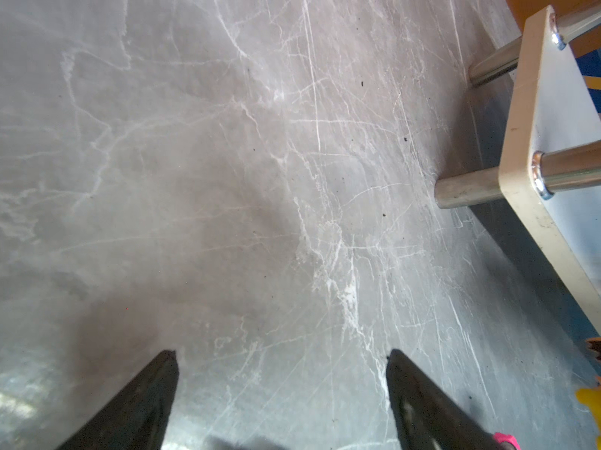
The spot at (133,354) sits 10.0 centimetres from the camera.
The camera's distance to the spot at (577,116) is greater than its distance to the spot at (179,276) by 13.6 centimetres.
Of the spot at (191,279) and the spot at (474,22), the one in front from the camera's view is the spot at (191,279).
In the real scene, the spot at (574,27) and the spot at (133,354) are separated by 38.5 centimetres, point to point.
The straight-line distance between the spot at (191,279) and the spot at (423,267) is 17.7 centimetres.
The spot at (574,27) is at a depth of 22.8 centimetres.
